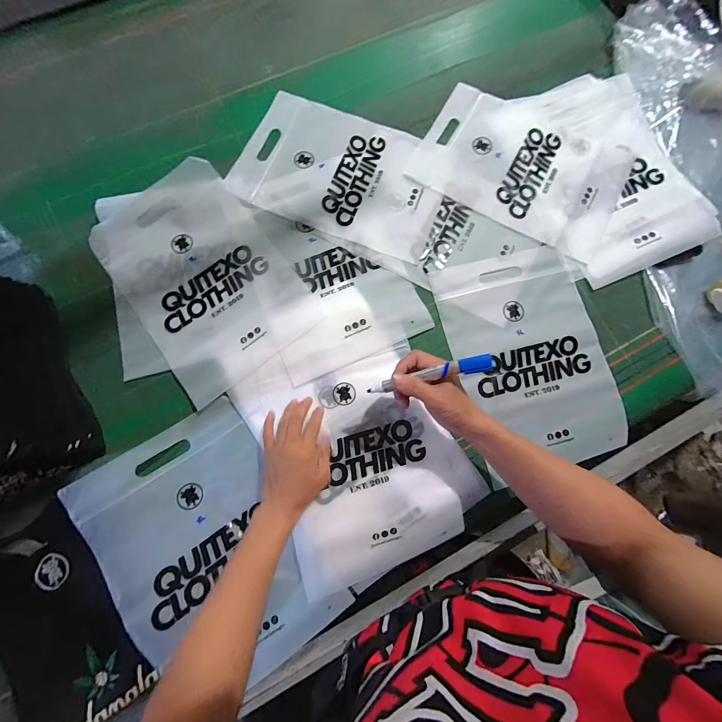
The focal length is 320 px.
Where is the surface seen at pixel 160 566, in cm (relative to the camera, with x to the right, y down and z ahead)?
(-27.4, 28.0, 43.5)

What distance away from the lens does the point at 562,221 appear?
573 millimetres

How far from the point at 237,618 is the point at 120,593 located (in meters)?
0.21

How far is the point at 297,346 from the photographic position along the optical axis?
51.1 cm

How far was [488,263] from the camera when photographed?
1.852ft

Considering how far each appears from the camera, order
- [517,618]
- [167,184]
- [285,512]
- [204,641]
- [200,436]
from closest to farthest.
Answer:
[517,618], [204,641], [285,512], [200,436], [167,184]

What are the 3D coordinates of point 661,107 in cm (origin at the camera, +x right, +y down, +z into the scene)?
(57.2, -48.1, 60.6)

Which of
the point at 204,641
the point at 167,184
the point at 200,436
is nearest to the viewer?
the point at 204,641

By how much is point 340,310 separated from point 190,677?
455 mm

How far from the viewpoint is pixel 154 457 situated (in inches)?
18.74

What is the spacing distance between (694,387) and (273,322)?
718mm

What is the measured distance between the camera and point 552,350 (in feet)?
1.75

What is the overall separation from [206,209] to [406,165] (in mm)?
371

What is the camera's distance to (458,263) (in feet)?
1.84

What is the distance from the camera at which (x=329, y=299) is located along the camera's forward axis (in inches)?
21.01

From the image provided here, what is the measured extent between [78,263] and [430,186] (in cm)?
63.1

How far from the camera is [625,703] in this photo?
190 mm

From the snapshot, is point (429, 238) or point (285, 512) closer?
point (285, 512)

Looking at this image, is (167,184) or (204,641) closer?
(204,641)

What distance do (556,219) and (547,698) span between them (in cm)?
64.3

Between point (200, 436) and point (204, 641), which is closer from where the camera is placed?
point (204, 641)

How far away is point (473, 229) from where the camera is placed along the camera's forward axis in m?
0.57

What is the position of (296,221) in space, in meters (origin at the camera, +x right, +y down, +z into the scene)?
(-0.116, -0.248, 0.568)
